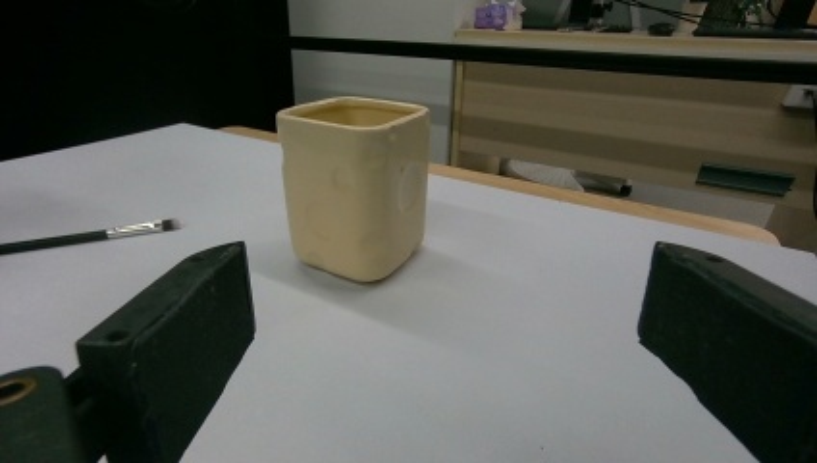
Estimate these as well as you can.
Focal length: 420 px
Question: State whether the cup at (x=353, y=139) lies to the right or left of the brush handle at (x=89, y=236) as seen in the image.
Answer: Right

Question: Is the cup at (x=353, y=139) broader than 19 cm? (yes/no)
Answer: No

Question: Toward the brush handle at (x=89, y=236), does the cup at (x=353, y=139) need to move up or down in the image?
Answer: Down

